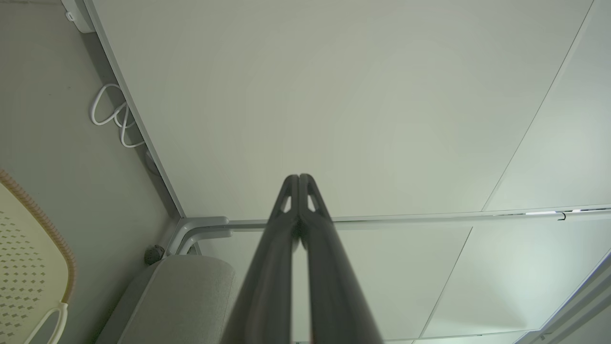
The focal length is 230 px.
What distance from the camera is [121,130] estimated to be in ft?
2.293

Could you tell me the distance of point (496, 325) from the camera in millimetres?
1472

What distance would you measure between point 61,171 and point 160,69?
1.097 ft

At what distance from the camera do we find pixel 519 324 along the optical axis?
1462mm

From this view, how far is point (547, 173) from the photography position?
2.658 feet

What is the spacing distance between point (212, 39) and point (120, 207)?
556 millimetres

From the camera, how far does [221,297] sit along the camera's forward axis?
0.610m

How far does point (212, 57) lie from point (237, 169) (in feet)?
1.156

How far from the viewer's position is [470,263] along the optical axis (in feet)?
3.534

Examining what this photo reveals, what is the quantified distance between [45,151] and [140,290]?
40.9 cm

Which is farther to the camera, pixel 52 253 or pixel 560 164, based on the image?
pixel 560 164

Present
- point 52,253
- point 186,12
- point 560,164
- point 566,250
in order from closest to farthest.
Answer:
point 52,253 < point 186,12 < point 560,164 < point 566,250

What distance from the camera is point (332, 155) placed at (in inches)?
30.20

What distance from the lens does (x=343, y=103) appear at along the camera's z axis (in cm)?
67.0

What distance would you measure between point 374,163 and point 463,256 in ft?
2.271

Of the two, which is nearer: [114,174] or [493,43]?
[493,43]

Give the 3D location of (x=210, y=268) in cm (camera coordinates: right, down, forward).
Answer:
(-27.7, 30.4, 67.6)

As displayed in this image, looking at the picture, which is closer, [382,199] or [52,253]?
[52,253]

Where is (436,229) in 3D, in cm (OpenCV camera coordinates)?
(53.4, 26.6, 95.1)

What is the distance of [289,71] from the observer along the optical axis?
61.6cm

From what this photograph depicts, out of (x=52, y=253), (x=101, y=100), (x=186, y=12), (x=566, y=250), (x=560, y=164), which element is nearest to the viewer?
(x=52, y=253)

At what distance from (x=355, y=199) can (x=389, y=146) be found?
24.3 centimetres

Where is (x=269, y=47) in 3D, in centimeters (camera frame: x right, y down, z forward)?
(-8.9, -29.2, 58.3)
